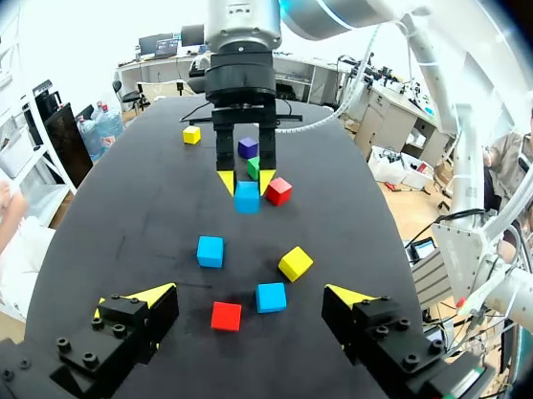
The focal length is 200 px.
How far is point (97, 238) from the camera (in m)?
0.268
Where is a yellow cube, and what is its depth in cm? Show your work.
Position in the image: (294, 264)
Opposite edges: (284, 273), (305, 253)
Apparent size = √((305 - 284)² + (273 - 253)²) = 29 px
Real size ≈ 3.7 cm
Distance from the camera = focal length · real size / apparent size = 200 · 3.7 / 29 = 25.5 cm
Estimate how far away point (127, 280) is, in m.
0.235
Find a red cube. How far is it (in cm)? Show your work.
Position in the image: (279, 189)
Opposite edges: (271, 201), (286, 182)
Apparent size = √((286 - 271)² + (201 - 182)²) = 24 px
Real size ≈ 4.0 cm
Distance from the camera = focal length · real size / apparent size = 200 · 4.0 / 24 = 33.3 cm
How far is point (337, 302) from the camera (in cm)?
8.5
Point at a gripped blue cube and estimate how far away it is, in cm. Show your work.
Position in the image: (247, 190)
Opposite edges: (247, 182), (247, 212)
Apparent size = 212 - 182 = 30 px
Real size ≈ 4.0 cm
Distance from the camera = focal length · real size / apparent size = 200 · 4.0 / 30 = 26.7 cm
